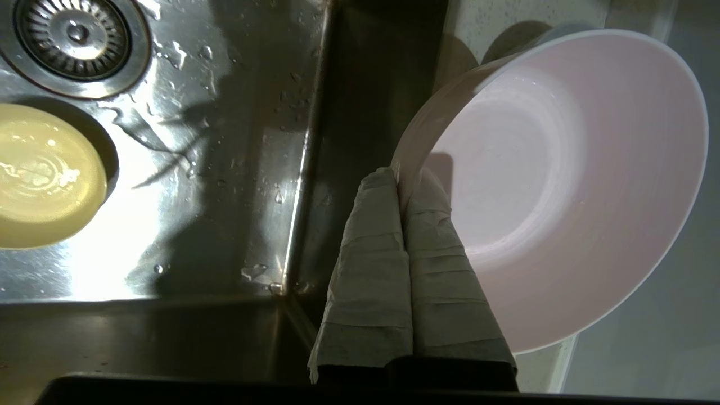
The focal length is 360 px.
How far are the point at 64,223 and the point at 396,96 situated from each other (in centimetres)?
34.3

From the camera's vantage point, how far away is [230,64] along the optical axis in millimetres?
397

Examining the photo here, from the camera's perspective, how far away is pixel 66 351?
0.354 m

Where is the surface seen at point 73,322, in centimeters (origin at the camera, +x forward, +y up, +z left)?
(37.3, -12.4, 30.0)

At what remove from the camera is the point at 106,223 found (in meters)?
0.378

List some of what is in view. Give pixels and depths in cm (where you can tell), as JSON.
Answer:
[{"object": "drain", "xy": [73, 41], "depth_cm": 33.6}, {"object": "yellow bowl", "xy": [39, 178], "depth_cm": 34.3}, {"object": "sink floor", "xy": [224, 140], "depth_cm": 40.9}, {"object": "pale pink bowl", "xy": [563, 185]}, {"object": "white counter", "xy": [477, 23]}]

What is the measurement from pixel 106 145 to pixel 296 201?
0.679ft

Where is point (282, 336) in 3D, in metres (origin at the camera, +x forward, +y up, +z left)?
(0.429, -0.158, 0.095)

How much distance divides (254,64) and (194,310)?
0.961 feet

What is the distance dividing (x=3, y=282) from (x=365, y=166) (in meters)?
0.372

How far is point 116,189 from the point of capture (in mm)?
375

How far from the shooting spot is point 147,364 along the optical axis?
1.195ft

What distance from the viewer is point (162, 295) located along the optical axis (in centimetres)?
41.5

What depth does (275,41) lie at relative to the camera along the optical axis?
0.410 metres

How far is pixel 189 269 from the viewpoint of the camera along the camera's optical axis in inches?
16.57
